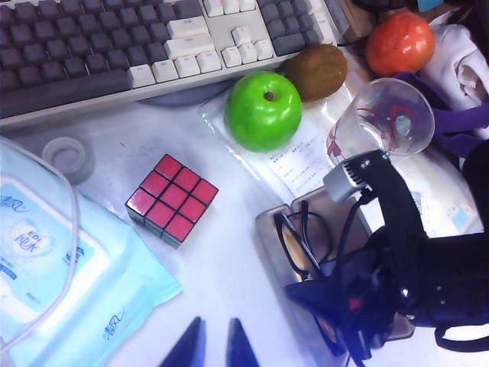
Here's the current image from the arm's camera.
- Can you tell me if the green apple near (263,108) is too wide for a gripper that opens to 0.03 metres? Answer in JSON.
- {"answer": true}
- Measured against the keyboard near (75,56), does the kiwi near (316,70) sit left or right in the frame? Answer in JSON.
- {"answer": "right"}
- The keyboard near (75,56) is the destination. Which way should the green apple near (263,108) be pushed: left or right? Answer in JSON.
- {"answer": "left"}
